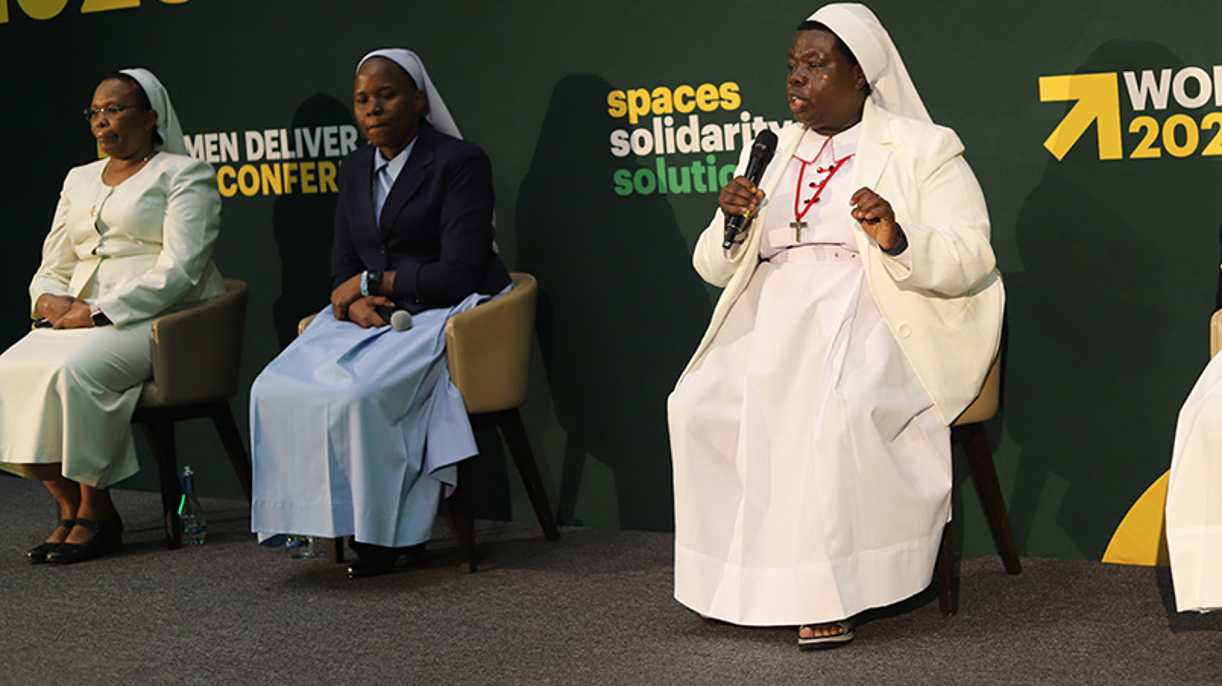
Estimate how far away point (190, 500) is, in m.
5.270
